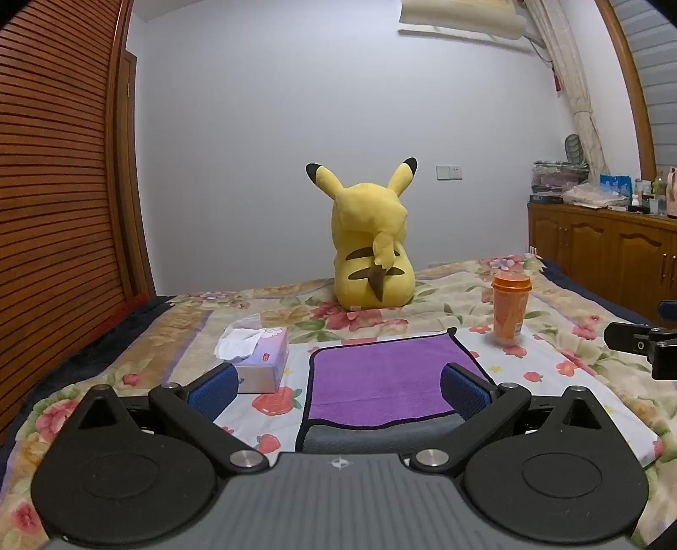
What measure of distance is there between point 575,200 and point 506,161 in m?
0.553

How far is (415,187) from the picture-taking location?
176.8 cm

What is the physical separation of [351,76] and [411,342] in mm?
1683

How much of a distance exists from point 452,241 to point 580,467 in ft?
6.437

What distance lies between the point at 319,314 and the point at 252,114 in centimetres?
140.0

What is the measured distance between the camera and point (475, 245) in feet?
6.171

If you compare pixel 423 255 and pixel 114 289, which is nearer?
pixel 114 289

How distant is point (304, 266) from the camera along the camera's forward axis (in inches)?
73.66

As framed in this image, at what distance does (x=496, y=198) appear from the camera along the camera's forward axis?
1.793 meters

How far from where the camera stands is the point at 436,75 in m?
1.564

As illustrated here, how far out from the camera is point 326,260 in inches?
73.50

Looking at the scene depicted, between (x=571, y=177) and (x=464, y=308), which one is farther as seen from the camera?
(x=571, y=177)

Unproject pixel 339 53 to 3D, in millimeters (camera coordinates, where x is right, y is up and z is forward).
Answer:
(-14, 1456, 1507)

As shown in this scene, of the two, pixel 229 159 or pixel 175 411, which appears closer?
pixel 175 411

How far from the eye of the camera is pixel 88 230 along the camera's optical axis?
25.81 inches

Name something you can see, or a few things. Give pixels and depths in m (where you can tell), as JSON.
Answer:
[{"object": "yellow Pikachu plush", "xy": [372, 254], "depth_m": 0.842}, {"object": "floral bedspread", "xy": [612, 365]}, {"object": "slatted wardrobe", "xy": [55, 169]}, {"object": "purple towel", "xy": [381, 377], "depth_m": 0.503}, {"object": "tissue box", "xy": [260, 358], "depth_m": 0.484}, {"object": "orange lidded cup", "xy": [510, 309], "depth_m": 0.531}]

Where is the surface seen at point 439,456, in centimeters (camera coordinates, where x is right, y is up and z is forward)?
(2.2, -3.7, 6.1)

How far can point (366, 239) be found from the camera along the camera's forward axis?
84.3 centimetres
